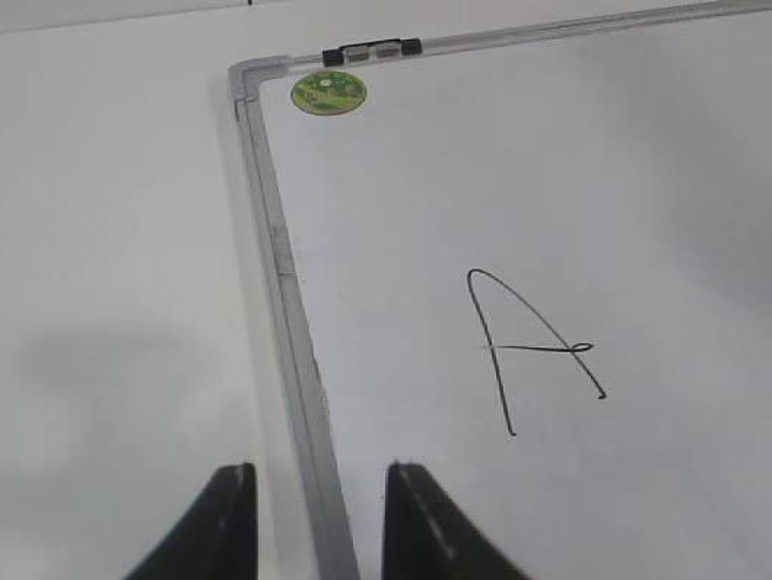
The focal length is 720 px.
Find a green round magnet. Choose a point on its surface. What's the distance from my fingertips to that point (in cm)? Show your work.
Where the fingertips would meet: at (322, 539), depth: about 12.0 cm
Green round magnet: at (324, 91), depth: about 54.4 cm
Ahead = object depth - fingertip depth = 54.4 - 12.0 = 42.4 cm
Right of the fingertips: about 1.1 cm
Down from the fingertips: about -21.3 cm
Straight-line distance = sqrt(ahead^2 + right^2 + down^2) = sqrt(42.4^2 + 1.1^2 + (-21.3)^2) = 47.5 cm
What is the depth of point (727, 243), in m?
0.432
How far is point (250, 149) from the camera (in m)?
0.504
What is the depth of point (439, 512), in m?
0.099
